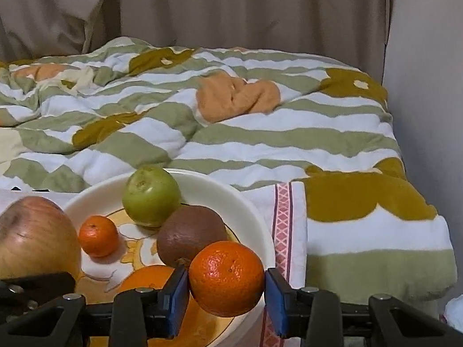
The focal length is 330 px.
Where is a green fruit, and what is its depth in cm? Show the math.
Location: (152, 195)
Edge pixels: (130, 217), (170, 174)
Span in the image = √((170 - 130)² + (217 - 174)²) = 59 px
Actual span ≈ 5.0 cm
Depth = focal length · actual span / span in the image = 330 · 5.0 / 59 = 28.0 cm
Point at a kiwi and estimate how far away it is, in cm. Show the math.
Location: (188, 229)
Edge pixels: (158, 254), (217, 214)
Span in the image = √((217 - 158)² + (254 - 214)²) = 71 px
Actual span ≈ 5.5 cm
Depth = focal length · actual span / span in the image = 330 · 5.5 / 71 = 25.6 cm
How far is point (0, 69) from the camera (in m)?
0.933
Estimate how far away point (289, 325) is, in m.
0.098
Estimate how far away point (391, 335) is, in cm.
6.8
